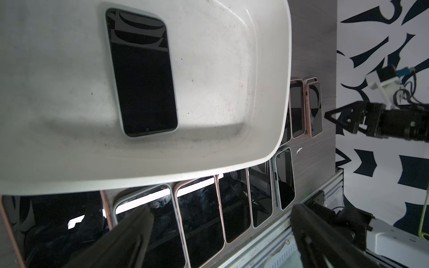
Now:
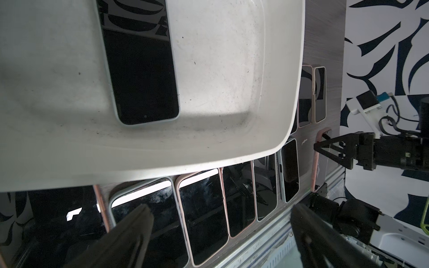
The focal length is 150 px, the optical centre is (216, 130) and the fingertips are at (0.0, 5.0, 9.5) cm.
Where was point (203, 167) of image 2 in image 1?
[199, 175]
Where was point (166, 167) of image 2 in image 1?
[166, 174]
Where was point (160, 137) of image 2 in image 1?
[160, 147]
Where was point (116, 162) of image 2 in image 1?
[121, 170]
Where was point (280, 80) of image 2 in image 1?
[271, 94]
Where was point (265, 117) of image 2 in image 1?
[258, 127]
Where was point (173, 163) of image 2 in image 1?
[172, 171]
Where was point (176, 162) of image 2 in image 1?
[174, 170]
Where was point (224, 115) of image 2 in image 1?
[220, 126]
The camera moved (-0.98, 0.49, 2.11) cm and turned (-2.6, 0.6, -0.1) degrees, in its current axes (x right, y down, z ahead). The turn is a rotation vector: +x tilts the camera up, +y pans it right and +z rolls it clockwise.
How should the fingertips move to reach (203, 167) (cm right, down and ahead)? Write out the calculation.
Same point in image 1: (199, 175)
Lens distortion: small
Without the rotation = (199, 175) rotated by (2.6, -0.6, 0.1) degrees = (198, 168)
Disparity in x = 198 - 203 = -5 px, too small to triangulate
Estimated depth ≈ 15.4 cm
Right of the camera ≈ -1.4 cm
Down from the camera ≈ 3.6 cm
From the fingertips = (right, down, depth) - fingertips = (-1.4, 3.6, 15.4) - (0.0, 5.0, 9.5) = (-1.4, -1.4, 5.9) cm
Would closing now pinch that exact spot? no
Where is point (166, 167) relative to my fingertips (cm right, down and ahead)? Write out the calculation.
Same point in image 1: (166, 174)
Lens distortion: small
Without the rotation = (166, 174) rotated by (2.6, -0.6, 0.1) degrees = (165, 167)
Disparity in x = 165 - 166 = -1 px, too small to triangulate
Estimated depth ≈ 13.5 cm
Right of the camera ≈ -4.5 cm
Down from the camera ≈ 3.1 cm
From the fingertips = (right, down, depth) - fingertips = (-4.5, 3.1, 13.5) - (0.0, 5.0, 9.5) = (-4.5, -1.9, 4.0) cm
Would closing now pinch that exact spot? no
